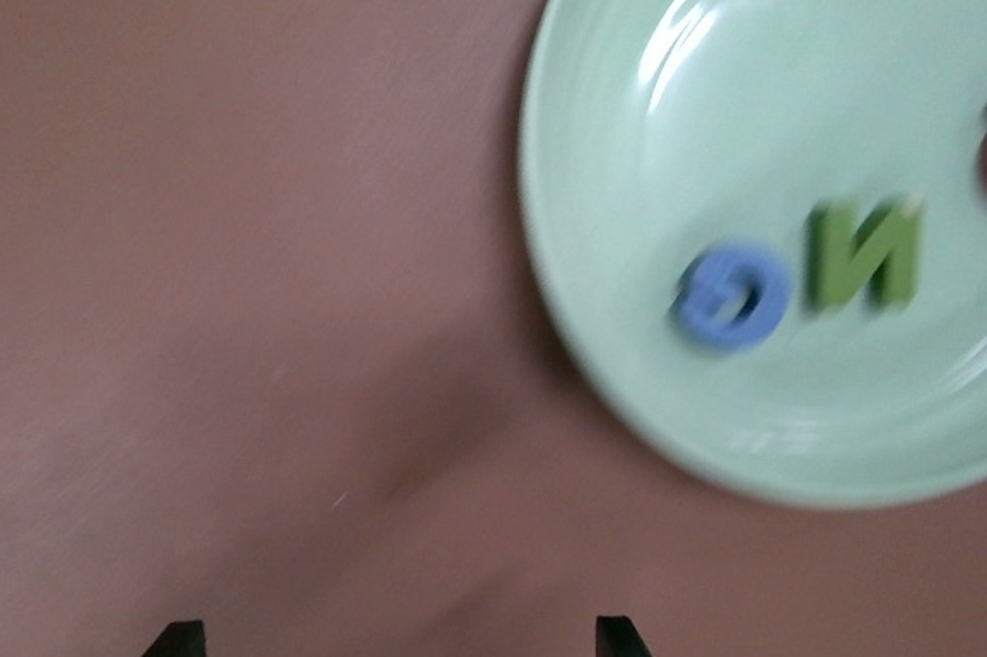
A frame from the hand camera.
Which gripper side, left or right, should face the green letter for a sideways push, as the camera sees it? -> right
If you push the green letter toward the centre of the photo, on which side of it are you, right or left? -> right
